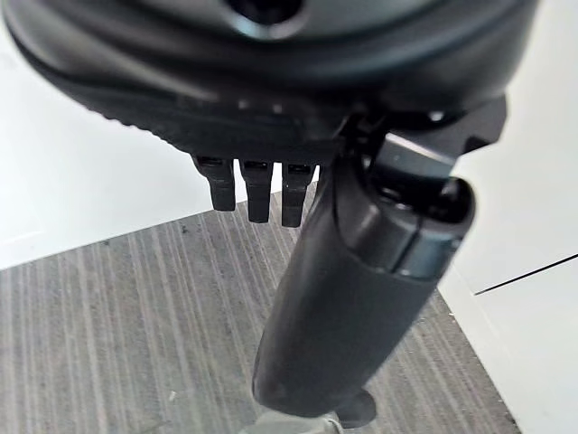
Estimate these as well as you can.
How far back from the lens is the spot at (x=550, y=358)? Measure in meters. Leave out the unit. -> 0.442
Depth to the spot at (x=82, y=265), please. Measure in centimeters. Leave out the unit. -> 65.5
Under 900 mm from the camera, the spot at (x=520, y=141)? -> Yes
